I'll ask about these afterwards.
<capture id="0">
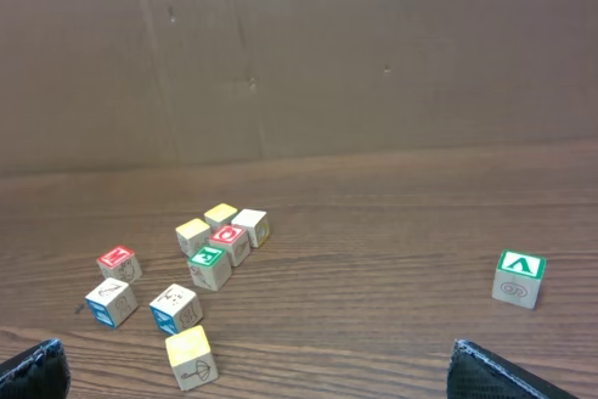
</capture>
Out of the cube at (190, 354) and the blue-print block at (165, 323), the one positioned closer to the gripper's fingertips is the cube.
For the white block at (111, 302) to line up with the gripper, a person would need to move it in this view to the right.
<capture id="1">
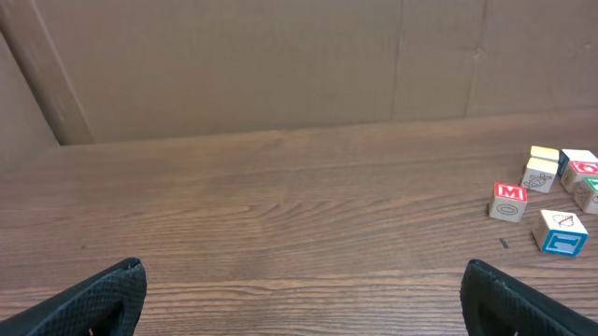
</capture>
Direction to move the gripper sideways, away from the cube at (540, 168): left.
